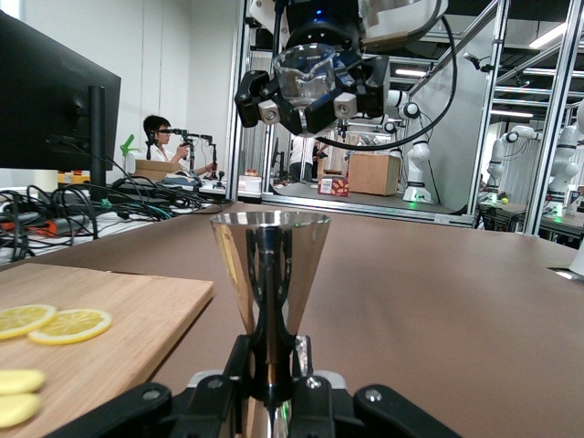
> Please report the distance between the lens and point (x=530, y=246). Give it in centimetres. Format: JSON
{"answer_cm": 109}
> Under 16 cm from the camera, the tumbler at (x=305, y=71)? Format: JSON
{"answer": false}
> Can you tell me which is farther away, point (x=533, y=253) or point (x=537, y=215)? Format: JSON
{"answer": "point (x=537, y=215)"}
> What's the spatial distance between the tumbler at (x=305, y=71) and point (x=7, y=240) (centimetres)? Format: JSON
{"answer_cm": 52}
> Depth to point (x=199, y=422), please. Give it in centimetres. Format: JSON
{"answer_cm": 9}
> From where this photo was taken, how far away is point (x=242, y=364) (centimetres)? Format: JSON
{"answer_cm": 13}
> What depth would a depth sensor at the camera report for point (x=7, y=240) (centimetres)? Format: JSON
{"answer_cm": 54}
